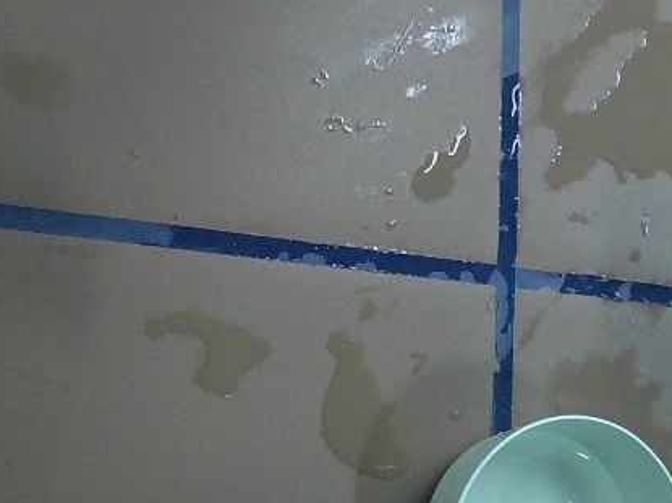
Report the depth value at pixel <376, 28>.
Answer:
Estimated at 36.3 cm.
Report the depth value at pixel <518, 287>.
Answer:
Estimated at 36.9 cm.
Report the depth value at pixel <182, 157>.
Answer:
Estimated at 32.2 cm.
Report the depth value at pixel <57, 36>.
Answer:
Estimated at 31.2 cm.
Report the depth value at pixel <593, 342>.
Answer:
Estimated at 37.8 cm.
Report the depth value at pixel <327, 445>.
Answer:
Estimated at 32.5 cm.
